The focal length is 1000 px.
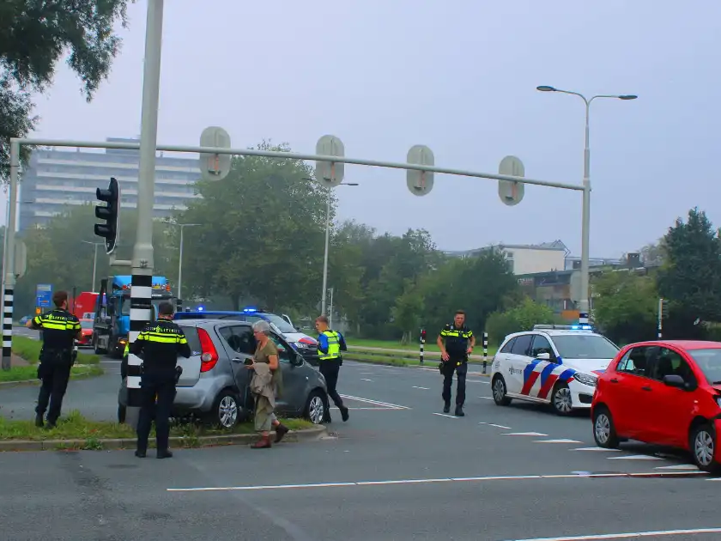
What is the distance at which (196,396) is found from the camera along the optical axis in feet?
43.9

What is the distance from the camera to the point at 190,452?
12.3 m

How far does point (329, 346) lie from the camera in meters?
16.5

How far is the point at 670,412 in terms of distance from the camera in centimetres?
1209

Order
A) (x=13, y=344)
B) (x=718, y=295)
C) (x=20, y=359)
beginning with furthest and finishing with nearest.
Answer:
1. (x=718, y=295)
2. (x=13, y=344)
3. (x=20, y=359)

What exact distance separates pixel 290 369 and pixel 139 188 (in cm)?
369

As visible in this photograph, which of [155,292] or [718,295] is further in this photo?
[718,295]

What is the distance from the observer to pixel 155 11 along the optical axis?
1374cm

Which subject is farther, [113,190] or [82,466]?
[113,190]

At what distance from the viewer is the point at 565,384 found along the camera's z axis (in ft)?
61.5

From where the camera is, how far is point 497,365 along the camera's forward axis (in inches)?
833

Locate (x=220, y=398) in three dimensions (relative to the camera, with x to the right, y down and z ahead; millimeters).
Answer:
(-1902, 1727, 13518)

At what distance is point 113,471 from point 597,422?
672 cm

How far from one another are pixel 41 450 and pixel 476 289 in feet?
211

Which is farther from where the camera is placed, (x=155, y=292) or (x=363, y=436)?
(x=155, y=292)

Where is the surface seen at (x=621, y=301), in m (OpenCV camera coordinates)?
(15.35, 1.85, 59.45)

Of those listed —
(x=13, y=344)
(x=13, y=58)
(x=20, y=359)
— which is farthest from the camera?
(x=13, y=344)

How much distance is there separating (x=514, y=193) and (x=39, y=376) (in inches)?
591

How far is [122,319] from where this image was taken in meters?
36.1

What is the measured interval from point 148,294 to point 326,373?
4153 mm

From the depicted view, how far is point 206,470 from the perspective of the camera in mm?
10828

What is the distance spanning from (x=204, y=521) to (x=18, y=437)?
5139 mm

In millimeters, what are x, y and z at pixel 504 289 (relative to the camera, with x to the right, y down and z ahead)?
(10771, 1449, 75366)
